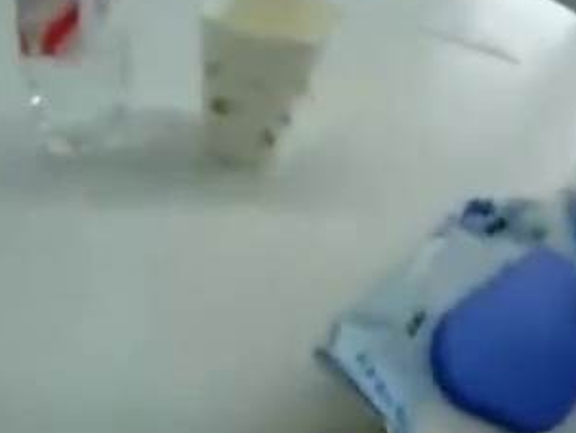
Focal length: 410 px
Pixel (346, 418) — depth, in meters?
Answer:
0.145 m
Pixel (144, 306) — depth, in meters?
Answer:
0.162 m
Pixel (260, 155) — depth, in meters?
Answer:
0.218 m
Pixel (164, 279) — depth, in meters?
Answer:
0.172 m
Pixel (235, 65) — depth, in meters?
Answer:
0.168 m
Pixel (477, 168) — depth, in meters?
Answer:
0.259 m
